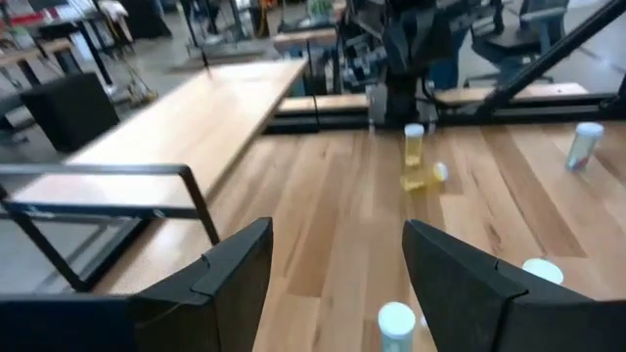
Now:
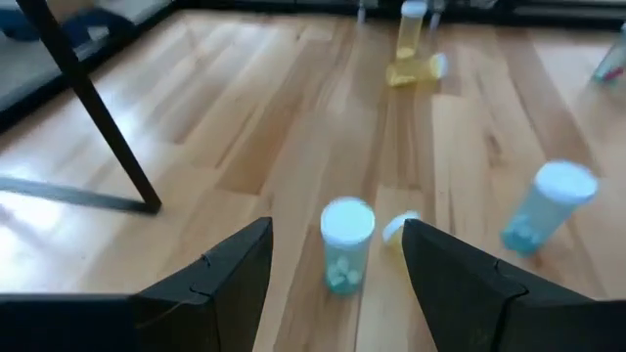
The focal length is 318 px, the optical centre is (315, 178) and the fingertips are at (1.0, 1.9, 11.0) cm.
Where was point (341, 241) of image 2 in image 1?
[394, 331]
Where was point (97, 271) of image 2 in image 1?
out of view
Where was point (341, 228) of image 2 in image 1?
[393, 323]
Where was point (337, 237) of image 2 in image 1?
[390, 329]
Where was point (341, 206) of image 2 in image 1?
[392, 310]
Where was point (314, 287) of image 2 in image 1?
out of view
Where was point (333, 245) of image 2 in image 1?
[387, 335]
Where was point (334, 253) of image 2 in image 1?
[388, 341]
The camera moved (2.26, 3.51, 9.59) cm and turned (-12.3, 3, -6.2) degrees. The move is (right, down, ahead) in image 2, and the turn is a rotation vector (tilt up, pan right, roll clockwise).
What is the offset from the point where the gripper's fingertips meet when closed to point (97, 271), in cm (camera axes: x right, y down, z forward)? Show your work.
Same point in image 1: out of view, so can't triangulate
Depth by eye ≈ 19.9 cm
Right of the camera ≈ -13.8 cm
Down from the camera ≈ 5.9 cm
From the fingertips = (right, down, depth) − fingertips = (-13.8, 5.9, 19.9) − (1.0, 1.9, 11.0) = (-14.8, 4.0, 8.9) cm
Is that point where the fingertips would close? no
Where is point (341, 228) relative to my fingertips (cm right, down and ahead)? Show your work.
Same point in image 1: (393, 323)
Lens distortion: small, but the point shifts too little to triangulate reliably
Depth by eye ≈ 14.8 cm
Right of the camera = (x − centre x) × depth / focal length = (341 − 315) × 14.8 / 318 = 1.2 cm
Down from the camera = (y − centre y) × depth / focal length = (228 − 178) × 14.8 / 318 = 2.3 cm
From the fingertips = (right, down, depth) − fingertips = (1.2, 2.3, 14.8) − (1.0, 1.9, 11.0) = (0.2, 0.4, 3.8) cm
Is that point where the fingertips would close? no
